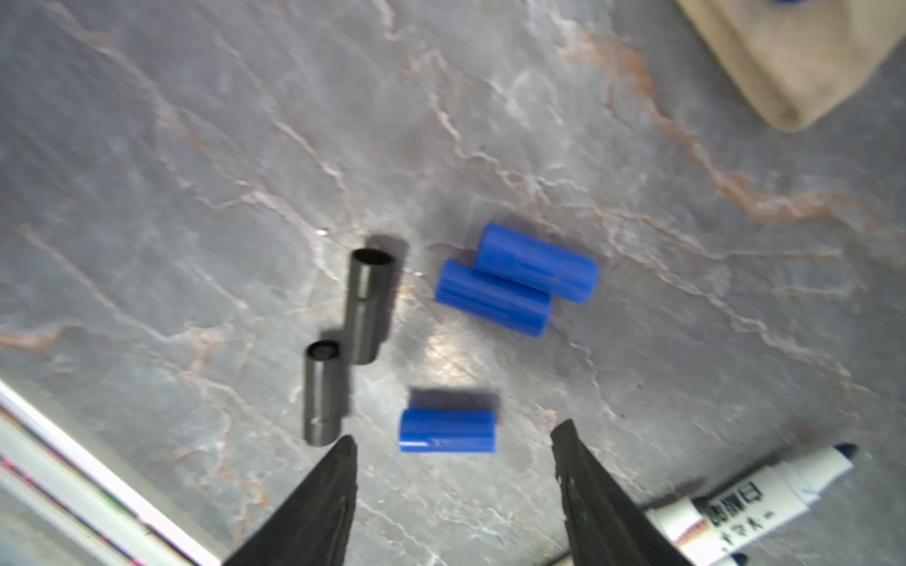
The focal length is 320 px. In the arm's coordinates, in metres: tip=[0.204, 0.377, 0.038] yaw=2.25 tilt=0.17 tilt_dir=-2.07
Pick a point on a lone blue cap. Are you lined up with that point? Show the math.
Lone blue cap: pixel (447, 430)
Where the gripper would land: (459, 394)
Offset right in the picture ≈ -0.004 m
Offset up in the picture ≈ -0.008 m
Picture right, in the arm's axes = (cos(yaw), sin(yaw)) = (cos(2.25), sin(2.25)) = (-0.628, 0.778)
Picture up, in the arm's axes = (-sin(yaw), cos(yaw)) = (-0.778, -0.628)
Move = offset right · picture right + offset up · picture up = -0.004 · (-0.628, 0.778) + (-0.008) · (-0.778, -0.628) = (0.009, 0.002) m
Target = tip + move = (0.204, 0.377) + (0.009, 0.002) = (0.213, 0.379) m
Length of the move = √(0.009² + 0.002²) = 0.009 m
Lined up (within 0.02 m)? 0.009 < 0.02, so yes
